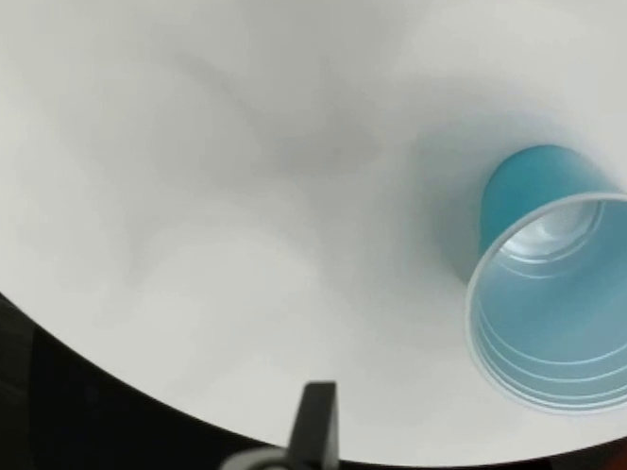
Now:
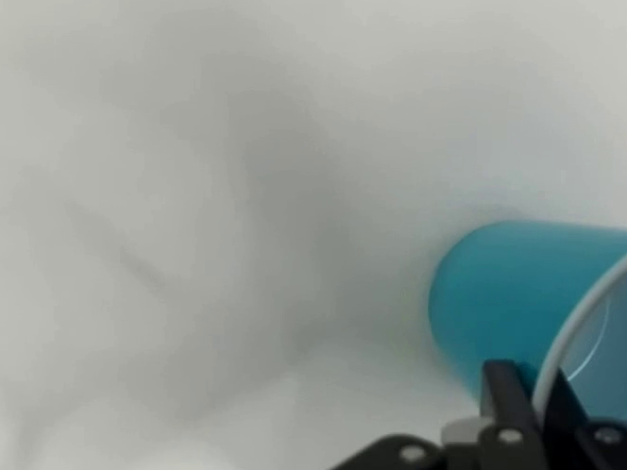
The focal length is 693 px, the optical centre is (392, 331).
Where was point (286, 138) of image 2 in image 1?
[299, 119]
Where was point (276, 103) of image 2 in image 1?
[288, 94]
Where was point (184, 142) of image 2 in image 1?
[224, 130]
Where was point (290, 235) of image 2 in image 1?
[311, 190]
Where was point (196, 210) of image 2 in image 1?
[240, 179]
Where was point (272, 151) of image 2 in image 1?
[290, 130]
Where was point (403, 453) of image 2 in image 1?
on the gripper
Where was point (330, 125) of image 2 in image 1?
[331, 106]
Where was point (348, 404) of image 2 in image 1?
[369, 309]
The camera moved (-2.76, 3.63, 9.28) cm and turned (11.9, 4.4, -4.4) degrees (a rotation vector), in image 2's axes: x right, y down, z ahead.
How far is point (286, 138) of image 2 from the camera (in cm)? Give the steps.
Match in image 1: (299, 119)
Lens distortion: small
Without the rotation = (299, 119) rotated by (-11.9, -4.4, 4.4) degrees = (260, 259)
Parallax in y = 259 - 138 = 121 px
Pixels from centre = 259 - 331 = -72 px
Depth = (focal length * move down - pixels from centre * move ahead) / parallax = (693 * 3.63 - (-72) * 9.28) / 121 = (2515.59 - (-668.16)) / 121 = 3183.75 / 121 = 26.3 cm
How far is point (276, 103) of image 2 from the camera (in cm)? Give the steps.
Match in image 1: (288, 94)
Lens distortion: small
Without the rotation = (288, 94) rotated by (-11.9, -4.4, 4.4) degrees = (252, 235)
Parallax in y = 235 - 103 = 132 px
Pixels from centre = 235 - 331 = -96 px
Depth = (focal length * move down - pixels from centre * move ahead) / parallax = (693 * 3.63 - (-96) * 9.28) / 132 = (2515.59 - (-890.88)) / 132 = 3406.47 / 132 = 25.8 cm
